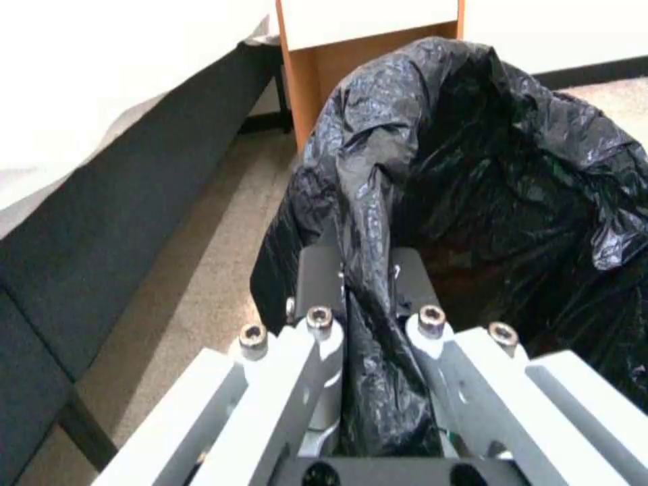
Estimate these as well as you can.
Operator: What's the spatial distance between pixel x=173, y=20 and pixel x=82, y=442?
Options: 8.9 centimeters | 18.3 centimeters | 37.8 centimeters
Robot: 37.8 centimeters
Operator: Estimate the camera's range to pixel x=82, y=260.
Options: 33.5 centimeters | 23.5 centimeters | 16.5 centimeters
Robot: 33.5 centimeters
Operator: Depth comparison between pixel x=503, y=244 and pixel x=271, y=174: which is farther?
Options: pixel x=503, y=244 | pixel x=271, y=174
Robot: pixel x=271, y=174
Operator: Could you estimate how far pixel x=465, y=159 is from the camera?
Options: 7.4 centimeters | 11.5 centimeters | 17.8 centimeters
Robot: 17.8 centimeters
Operator: Work out how far pixel x=82, y=442 is from the camera's viewpoint.
Options: 36.4 centimeters | 15.6 centimeters | 10.2 centimeters | 23.8 centimeters
Robot: 36.4 centimeters
